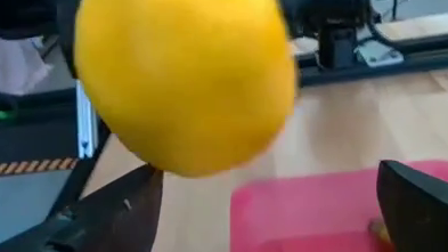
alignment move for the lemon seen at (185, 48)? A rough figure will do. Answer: Before approaching the lemon seen at (185, 48), the arm must first move 2 cm left and 4 cm up.
